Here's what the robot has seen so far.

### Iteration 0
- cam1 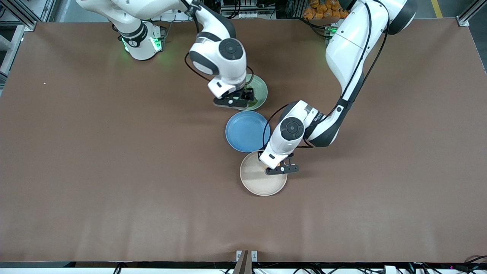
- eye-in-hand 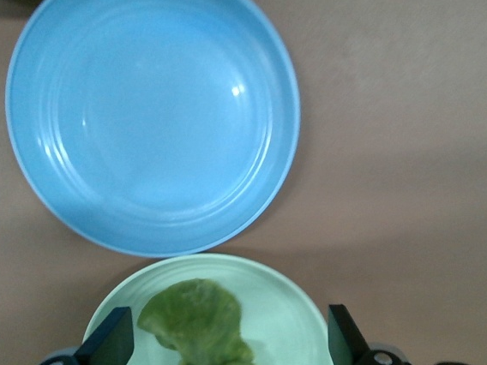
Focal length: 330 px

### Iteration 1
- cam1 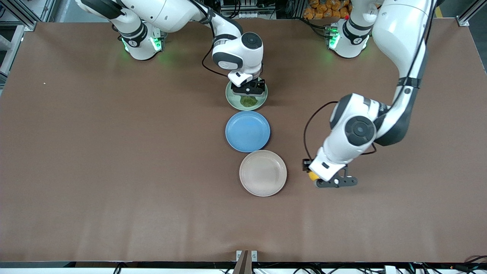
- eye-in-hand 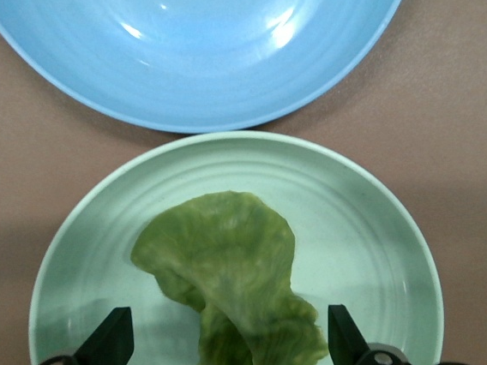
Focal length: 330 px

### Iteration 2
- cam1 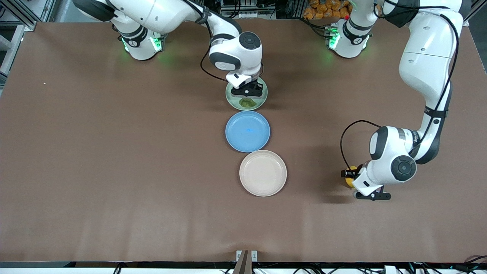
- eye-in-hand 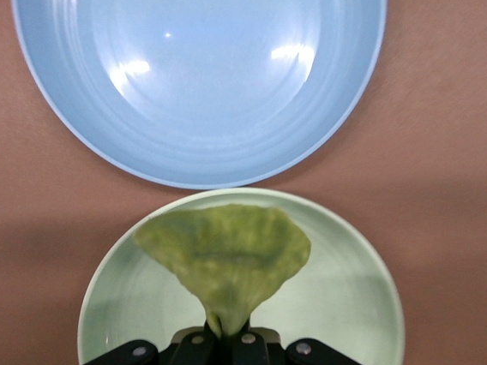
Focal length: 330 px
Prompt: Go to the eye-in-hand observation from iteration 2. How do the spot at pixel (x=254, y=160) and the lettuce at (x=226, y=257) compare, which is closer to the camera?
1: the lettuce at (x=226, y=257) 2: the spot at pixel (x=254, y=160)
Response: 1: the lettuce at (x=226, y=257)

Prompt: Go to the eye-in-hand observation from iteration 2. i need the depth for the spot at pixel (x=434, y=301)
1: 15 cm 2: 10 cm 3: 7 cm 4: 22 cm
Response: 4: 22 cm

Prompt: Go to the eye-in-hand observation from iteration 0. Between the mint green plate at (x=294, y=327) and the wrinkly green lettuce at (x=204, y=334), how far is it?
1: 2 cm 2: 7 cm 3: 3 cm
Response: 2: 7 cm

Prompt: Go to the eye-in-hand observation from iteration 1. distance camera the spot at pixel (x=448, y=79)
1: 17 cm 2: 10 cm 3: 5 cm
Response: 1: 17 cm

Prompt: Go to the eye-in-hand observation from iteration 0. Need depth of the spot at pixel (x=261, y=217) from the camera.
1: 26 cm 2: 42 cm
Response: 1: 26 cm

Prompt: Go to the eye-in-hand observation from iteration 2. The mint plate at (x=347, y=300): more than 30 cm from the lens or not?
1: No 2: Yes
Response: 1: No

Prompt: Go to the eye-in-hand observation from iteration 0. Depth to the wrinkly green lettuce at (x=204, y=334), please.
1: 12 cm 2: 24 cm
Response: 2: 24 cm

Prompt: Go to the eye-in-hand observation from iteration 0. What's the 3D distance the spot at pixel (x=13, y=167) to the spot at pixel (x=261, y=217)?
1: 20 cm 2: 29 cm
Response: 1: 20 cm

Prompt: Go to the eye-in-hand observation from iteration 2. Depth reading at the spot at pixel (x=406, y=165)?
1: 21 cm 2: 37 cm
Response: 1: 21 cm

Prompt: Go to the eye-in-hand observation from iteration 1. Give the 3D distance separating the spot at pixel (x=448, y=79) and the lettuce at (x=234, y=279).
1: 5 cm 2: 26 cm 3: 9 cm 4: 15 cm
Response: 4: 15 cm

